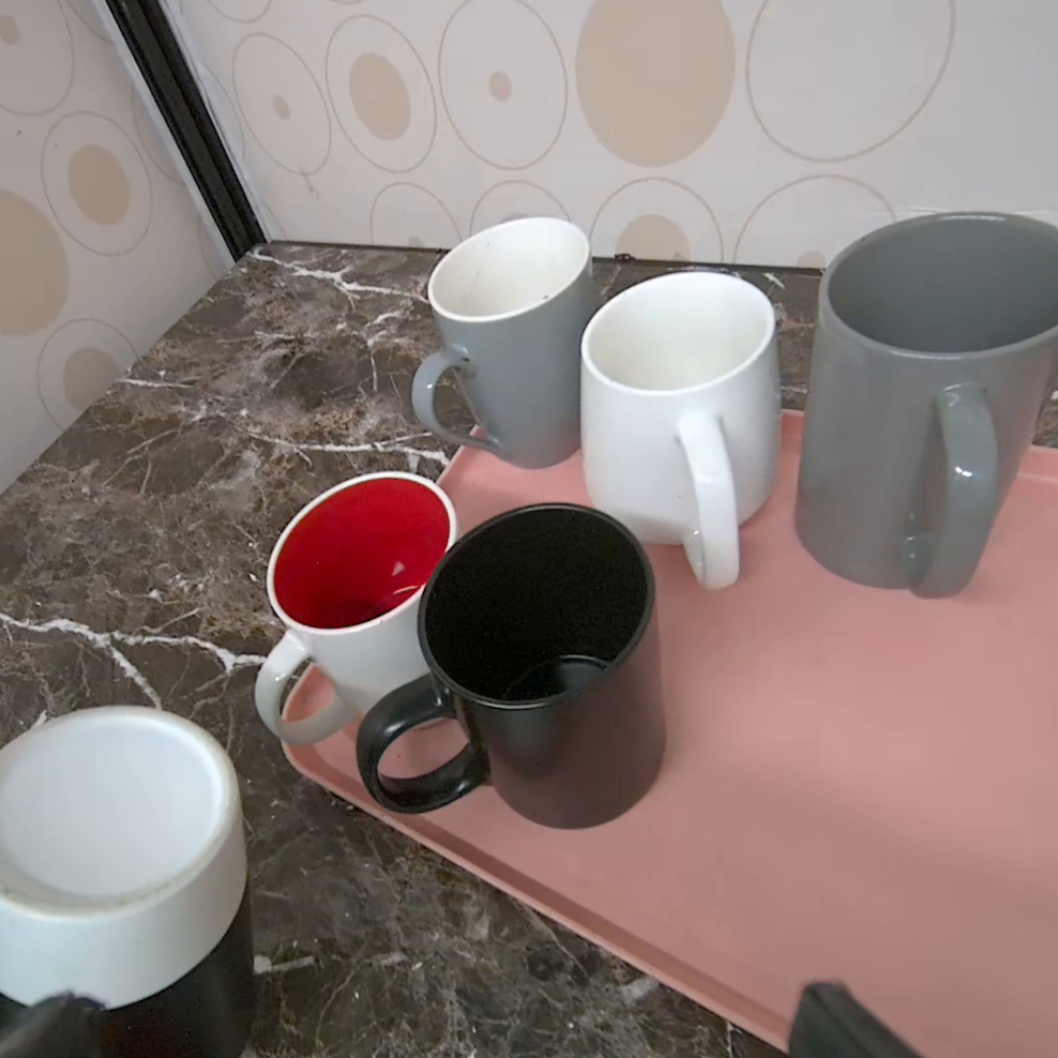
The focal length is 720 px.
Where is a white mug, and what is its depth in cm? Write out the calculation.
Position in the image: (681, 406)
Edges: (582, 429), (780, 429)
Apparent size = 780 - 582 = 198 px
Actual size ≈ 8.5 cm
Depth = focal length × actual size / apparent size = 720 × 8.5 / 198 = 30.9 cm
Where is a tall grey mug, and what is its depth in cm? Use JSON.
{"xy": [960, 299], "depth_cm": 27.1}
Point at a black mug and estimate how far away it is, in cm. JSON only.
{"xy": [539, 603], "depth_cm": 29.8}
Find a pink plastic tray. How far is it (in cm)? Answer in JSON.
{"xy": [1053, 803], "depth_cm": 25.0}
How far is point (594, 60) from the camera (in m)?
0.471
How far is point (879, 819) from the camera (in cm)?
26.3
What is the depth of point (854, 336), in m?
0.245
